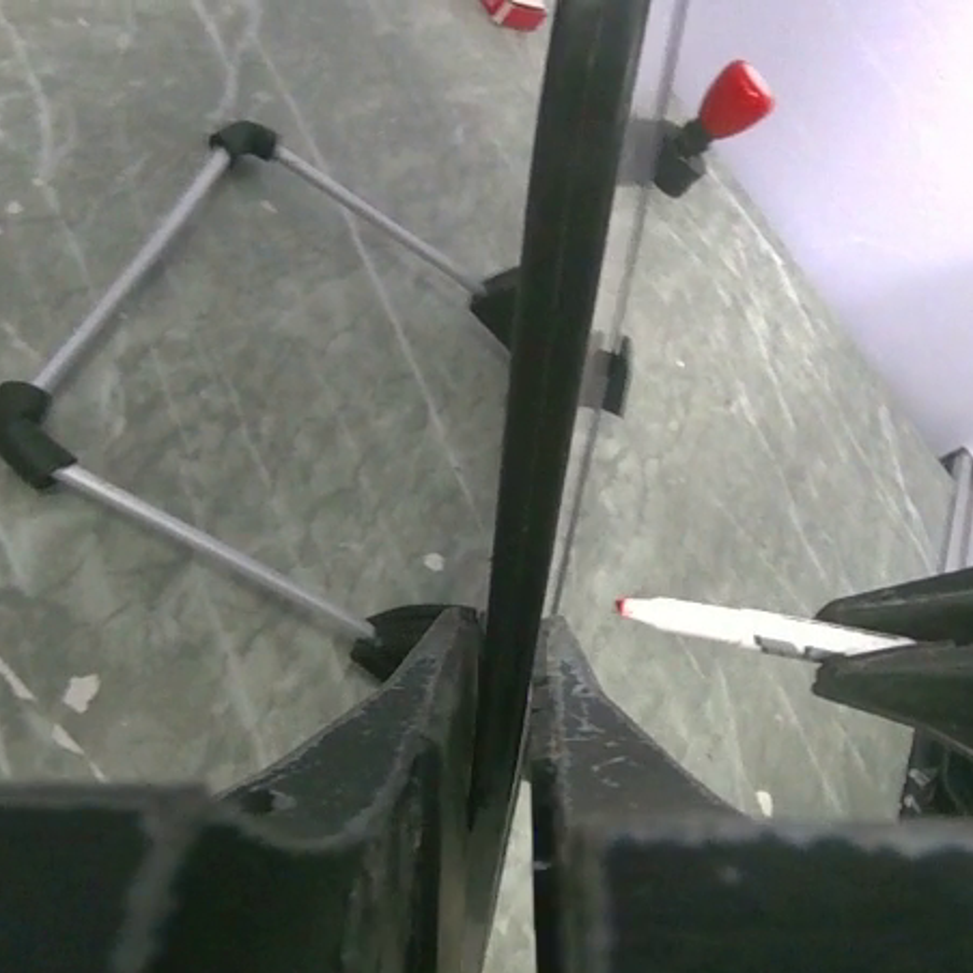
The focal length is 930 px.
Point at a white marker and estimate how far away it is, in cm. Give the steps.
Location: (771, 633)
Edge pixels: (616, 604), (868, 651)
Size in pixels = sqrt((868 - 616)^2 + (651 - 604)^2) = 256 px
Actual size ≈ 6.2 cm
Depth = focal length * actual size / size in pixels = 930 * 6.2 / 256 = 22.5 cm
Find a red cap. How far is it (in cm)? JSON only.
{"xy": [739, 97], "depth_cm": 50.9}
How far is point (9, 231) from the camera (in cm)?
23.3
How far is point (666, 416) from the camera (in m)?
0.427
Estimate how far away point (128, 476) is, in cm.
22.6
